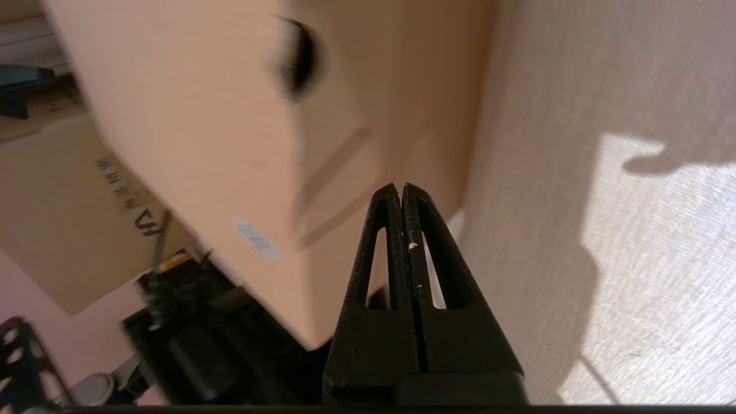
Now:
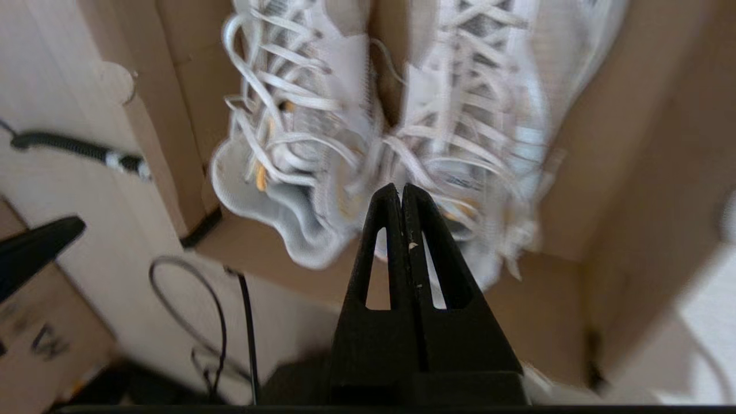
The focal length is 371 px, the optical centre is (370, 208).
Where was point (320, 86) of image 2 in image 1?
out of view
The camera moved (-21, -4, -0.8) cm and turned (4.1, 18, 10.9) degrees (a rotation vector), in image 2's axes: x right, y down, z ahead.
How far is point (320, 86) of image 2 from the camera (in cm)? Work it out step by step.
Same point in image 1: out of view, so can't triangulate
Estimated depth ≈ 21.6 cm
